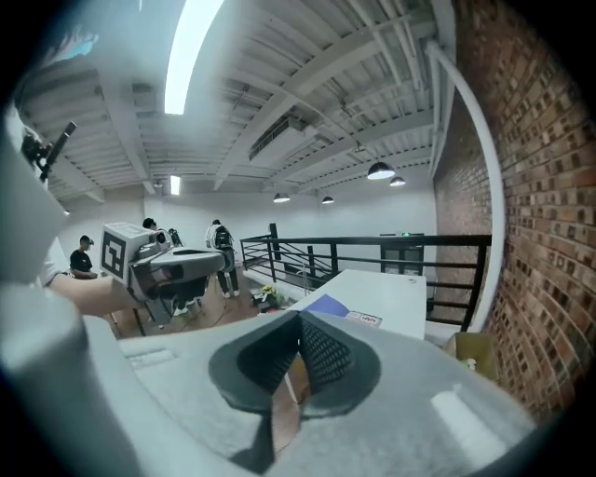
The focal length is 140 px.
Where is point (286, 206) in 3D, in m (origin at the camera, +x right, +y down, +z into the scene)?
(-0.592, -1.537, 6.177)

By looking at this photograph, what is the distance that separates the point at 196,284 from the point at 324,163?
480.4 cm

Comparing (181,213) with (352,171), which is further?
(352,171)

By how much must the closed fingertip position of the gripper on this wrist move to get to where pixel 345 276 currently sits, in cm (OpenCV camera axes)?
(34.6, 21.1, 90.8)

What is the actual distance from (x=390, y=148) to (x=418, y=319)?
445.1 cm

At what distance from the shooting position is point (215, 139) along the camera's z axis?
2.078 meters

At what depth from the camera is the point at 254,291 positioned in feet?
8.392

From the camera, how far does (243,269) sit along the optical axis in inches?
163.75

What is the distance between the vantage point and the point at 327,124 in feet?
6.013

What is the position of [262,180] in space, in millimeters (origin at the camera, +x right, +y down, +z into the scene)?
(-1413, -2285, 5000)

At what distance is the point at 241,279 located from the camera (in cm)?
337.3

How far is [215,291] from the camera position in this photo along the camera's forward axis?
106.92 inches

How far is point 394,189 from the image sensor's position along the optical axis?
488.9 centimetres

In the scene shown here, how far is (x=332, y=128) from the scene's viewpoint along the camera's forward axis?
2.319m

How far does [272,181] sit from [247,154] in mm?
1813

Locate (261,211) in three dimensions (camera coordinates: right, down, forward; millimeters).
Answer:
(-1501, -1167, 5359)

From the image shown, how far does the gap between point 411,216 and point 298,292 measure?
535.6cm

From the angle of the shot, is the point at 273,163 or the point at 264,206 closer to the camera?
the point at 273,163

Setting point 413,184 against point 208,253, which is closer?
point 208,253

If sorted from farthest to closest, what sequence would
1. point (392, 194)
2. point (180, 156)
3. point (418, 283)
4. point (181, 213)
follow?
point (392, 194) → point (181, 213) → point (180, 156) → point (418, 283)

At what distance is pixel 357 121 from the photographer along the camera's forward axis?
82.69 inches

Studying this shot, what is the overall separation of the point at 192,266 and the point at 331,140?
3.592m

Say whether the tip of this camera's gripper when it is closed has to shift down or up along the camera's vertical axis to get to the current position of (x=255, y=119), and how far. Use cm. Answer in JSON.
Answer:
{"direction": "up", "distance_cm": 189.0}

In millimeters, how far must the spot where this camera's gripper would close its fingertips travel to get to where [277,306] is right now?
2152

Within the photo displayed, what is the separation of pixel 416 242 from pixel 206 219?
5.031 meters

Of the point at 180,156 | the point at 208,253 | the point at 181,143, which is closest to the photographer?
the point at 208,253

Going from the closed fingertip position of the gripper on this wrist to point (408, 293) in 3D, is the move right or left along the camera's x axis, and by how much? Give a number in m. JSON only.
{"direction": "right", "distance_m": 0.582}
